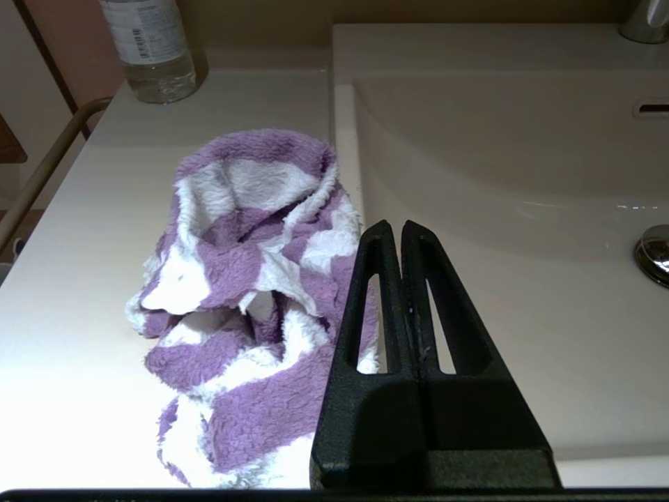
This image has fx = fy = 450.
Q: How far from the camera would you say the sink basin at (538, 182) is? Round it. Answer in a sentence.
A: I'd say 0.43 metres.
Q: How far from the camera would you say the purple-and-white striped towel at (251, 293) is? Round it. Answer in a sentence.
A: I'd say 0.17 metres.
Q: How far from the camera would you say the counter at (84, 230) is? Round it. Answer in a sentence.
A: I'd say 0.35 metres.
